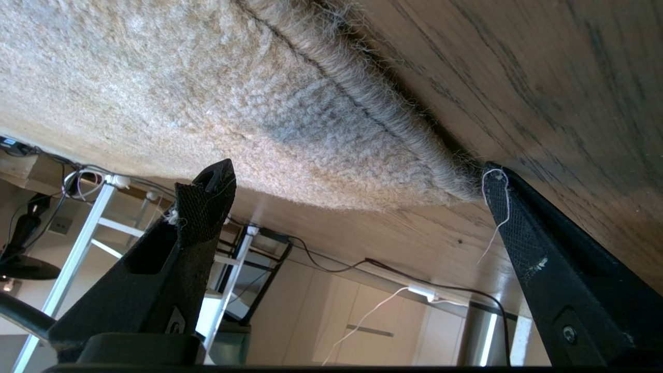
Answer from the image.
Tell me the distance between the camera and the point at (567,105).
about 9 centimeters
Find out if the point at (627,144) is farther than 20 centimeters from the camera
no
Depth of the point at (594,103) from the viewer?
about 9 centimeters
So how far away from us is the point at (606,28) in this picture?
about 7 centimeters
